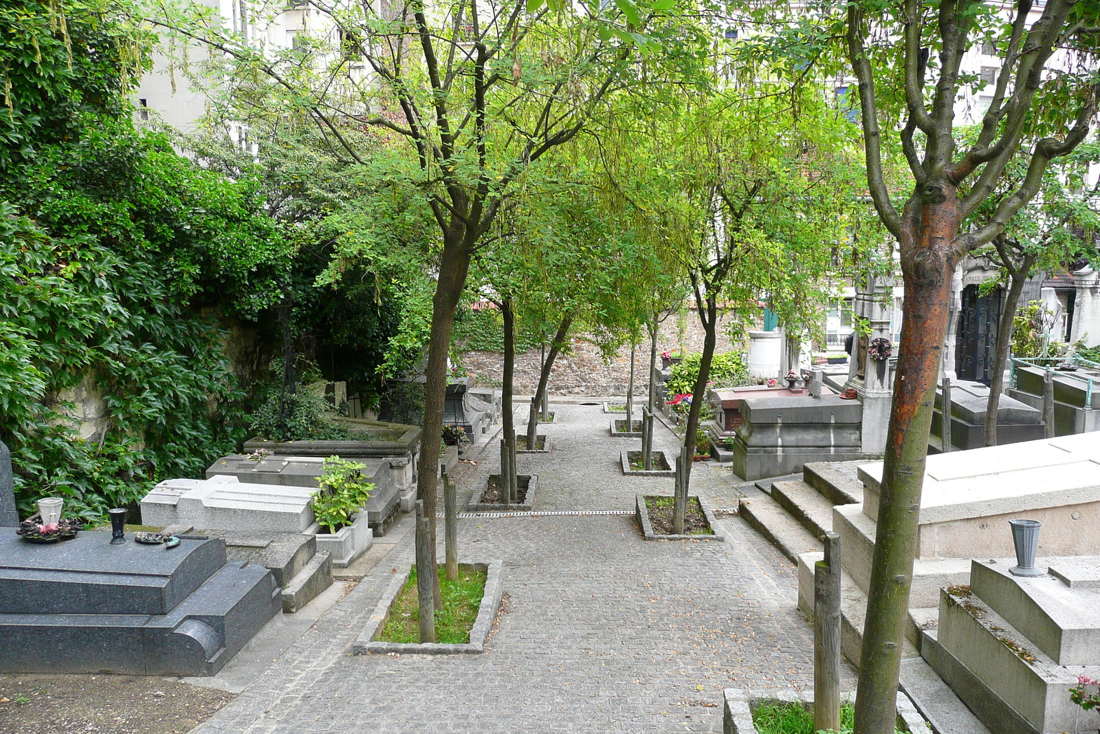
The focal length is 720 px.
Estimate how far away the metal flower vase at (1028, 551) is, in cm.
448.4
